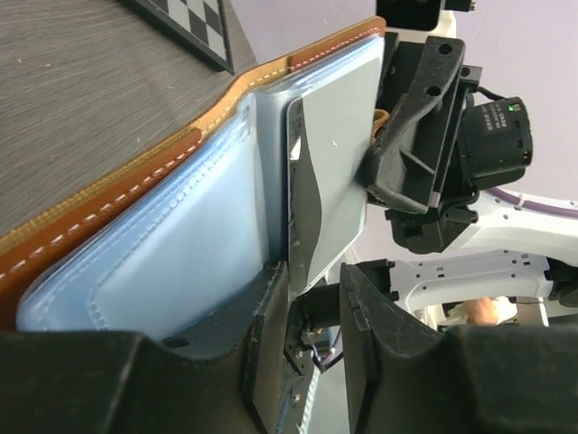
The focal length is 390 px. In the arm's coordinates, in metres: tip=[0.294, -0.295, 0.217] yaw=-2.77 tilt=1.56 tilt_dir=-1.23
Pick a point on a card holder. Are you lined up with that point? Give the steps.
Card holder: at (181, 252)
Where the gripper would land, going straight down: (309, 266)
Gap right in the picture: about -0.058 m
Gap up in the picture: about -0.027 m (as if seen from straight overhead; perspective puts the point's pixel above the landing spot)
Picture right, in the arm's axes = (cos(yaw), sin(yaw)) = (cos(-2.77), sin(-2.77)) = (-0.932, -0.363)
Picture up, in the arm's axes = (-sin(yaw), cos(yaw)) = (0.363, -0.932)
Move = gap right * picture right + gap up * picture up = -0.058 * (-0.932, -0.363) + (-0.027) * (0.363, -0.932) = (0.044, 0.046) m
New position = tip + move = (0.294, -0.295) + (0.044, 0.046) = (0.338, -0.249) m
Distance to move = sqrt(0.044^2 + 0.046^2) = 0.064 m
Lined up (within 0.02 m)? 0.064 >= 0.02, so no
